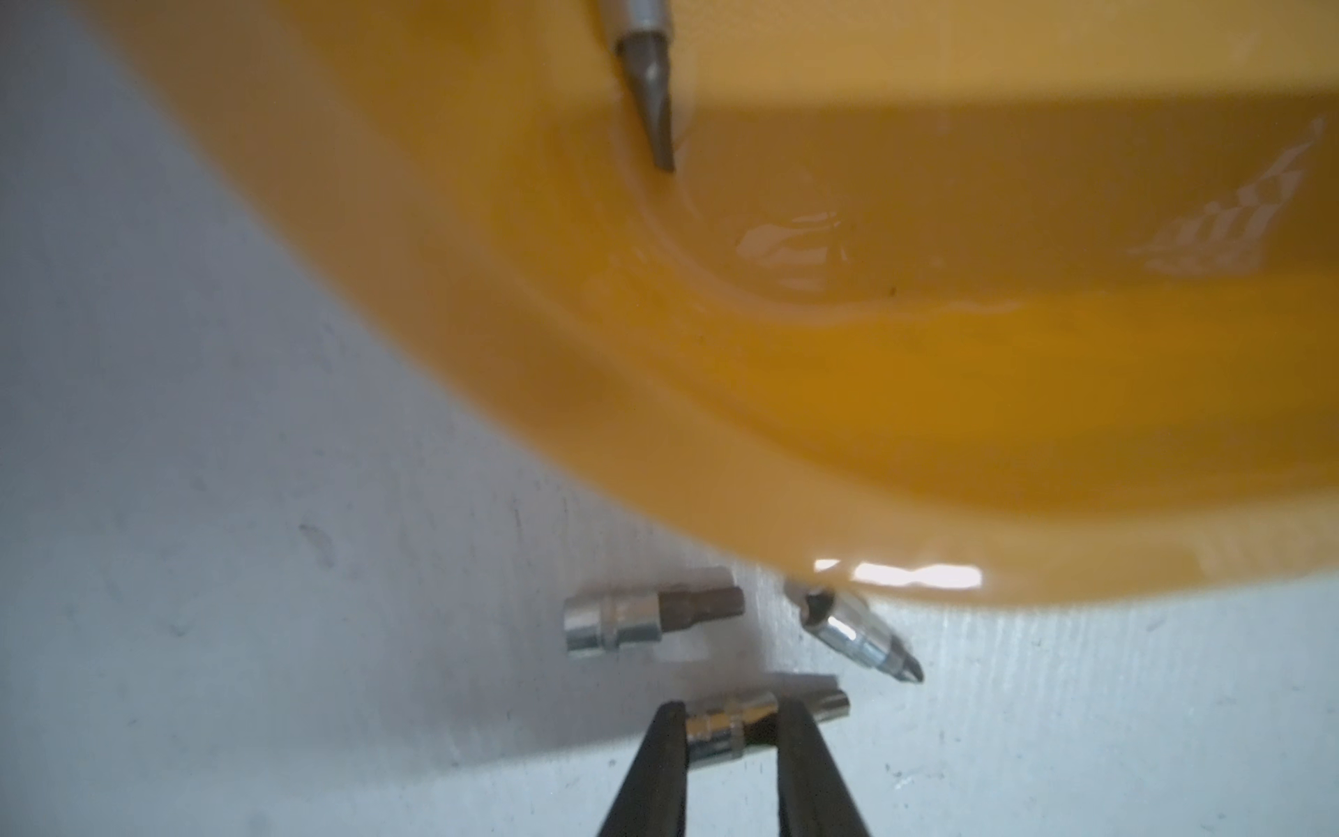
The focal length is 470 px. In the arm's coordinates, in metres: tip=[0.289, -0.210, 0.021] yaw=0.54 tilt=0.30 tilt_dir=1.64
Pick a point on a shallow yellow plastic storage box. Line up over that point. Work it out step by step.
Shallow yellow plastic storage box: pixel (987, 315)
Going straight down, the gripper lands at: (689, 688)
Gap right in the picture ≈ 0.052 m
Gap up in the picture ≈ 0.071 m
Picture right, in the arm's axes = (cos(yaw), sin(yaw)) = (cos(0.54), sin(0.54)) = (0.858, 0.514)
Picture up, in the arm's axes = (-sin(yaw), cos(yaw)) = (-0.514, 0.858)
Move = gap right × picture right + gap up × picture up = 0.052 × (0.858, 0.514) + 0.071 × (-0.514, 0.858) = (0.008, 0.088) m
Goal = tip + move = (0.289, -0.210) + (0.008, 0.088) = (0.297, -0.122) m
Length of the move = √(0.008² + 0.088²) = 0.088 m
Already lined up (within 0.02 m)? 0.088 ≥ 0.02, so no
